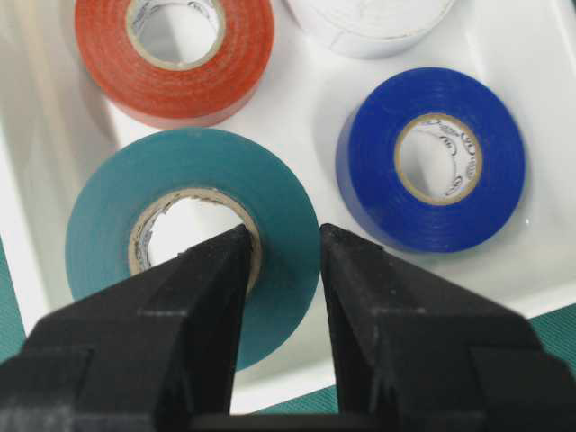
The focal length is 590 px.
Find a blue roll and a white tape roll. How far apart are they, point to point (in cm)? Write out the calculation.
Blue roll: pixel (410, 220), depth ≈ 23.1 cm
White tape roll: pixel (363, 29), depth ≈ 23.8 cm
Gap across the image ≈ 8.0 cm
Depth gap = 23.8 - 23.1 = 0.7 cm
Straight-line distance = sqrt(gap across the image^2 + depth gap^2) = sqrt(8.0^2 + 0.7^2) = 8.0 cm
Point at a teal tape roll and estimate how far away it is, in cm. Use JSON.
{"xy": [166, 162], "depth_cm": 15.3}
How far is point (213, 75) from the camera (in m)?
0.224
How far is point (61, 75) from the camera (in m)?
0.231
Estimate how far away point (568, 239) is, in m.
0.244
